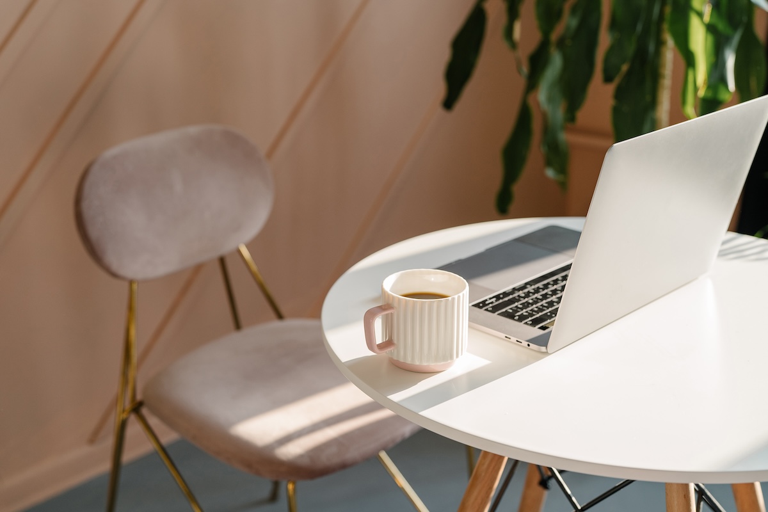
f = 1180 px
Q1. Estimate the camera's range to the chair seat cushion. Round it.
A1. 6 ft

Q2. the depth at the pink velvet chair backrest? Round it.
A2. 6 ft

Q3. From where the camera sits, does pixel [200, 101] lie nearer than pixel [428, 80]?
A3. Yes

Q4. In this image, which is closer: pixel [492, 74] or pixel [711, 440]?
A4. Pixel [711, 440]

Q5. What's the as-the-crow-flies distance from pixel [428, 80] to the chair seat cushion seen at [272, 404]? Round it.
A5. 4 ft

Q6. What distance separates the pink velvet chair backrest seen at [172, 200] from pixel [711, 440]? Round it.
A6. 3 ft

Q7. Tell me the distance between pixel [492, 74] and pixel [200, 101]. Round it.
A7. 3 ft

